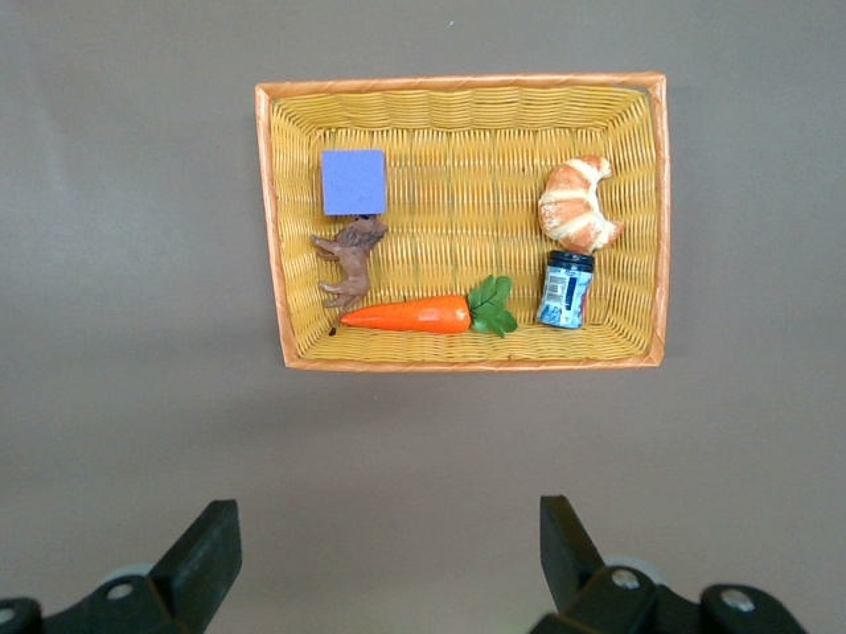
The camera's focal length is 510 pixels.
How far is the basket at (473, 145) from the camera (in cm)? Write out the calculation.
Actual size: about 39.5 cm
Opposite edges: (267, 229), (669, 218)
Size in pixels = sqrt((669 - 267)^2 + (229 - 218)^2) = 402 px
Distance = focal length * actual size / size in pixels = 510 * 39.5 / 402 = 50.1 cm
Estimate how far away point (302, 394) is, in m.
0.600
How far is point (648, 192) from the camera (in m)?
0.512
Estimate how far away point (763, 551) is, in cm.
61.6
